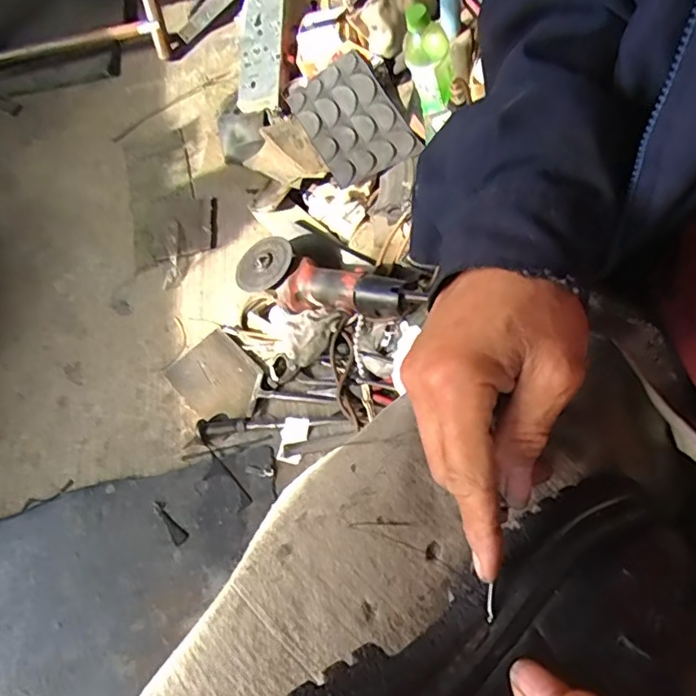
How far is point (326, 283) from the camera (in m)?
0.728
